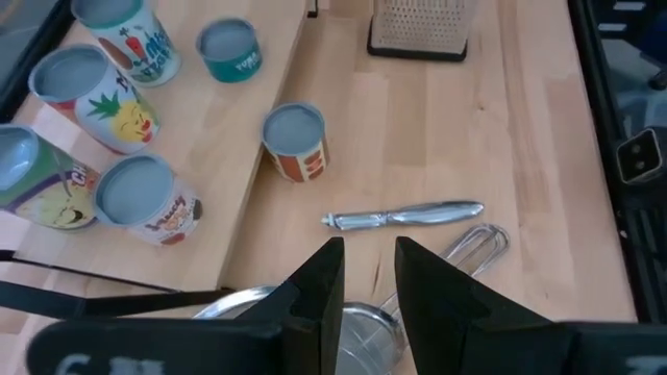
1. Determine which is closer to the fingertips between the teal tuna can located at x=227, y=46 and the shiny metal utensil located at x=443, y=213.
the shiny metal utensil
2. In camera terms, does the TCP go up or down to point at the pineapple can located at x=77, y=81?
up
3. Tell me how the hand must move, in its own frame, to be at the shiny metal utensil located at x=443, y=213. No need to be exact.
right: 10 centimetres, then down: 8 centimetres, then forward: 22 centimetres
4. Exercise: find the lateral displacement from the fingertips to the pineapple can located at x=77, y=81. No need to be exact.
left: 24 centimetres
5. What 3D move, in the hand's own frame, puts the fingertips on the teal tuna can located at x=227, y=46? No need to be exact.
left: 13 centimetres, then up: 8 centimetres, then forward: 30 centimetres
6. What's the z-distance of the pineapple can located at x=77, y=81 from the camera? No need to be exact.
29 centimetres
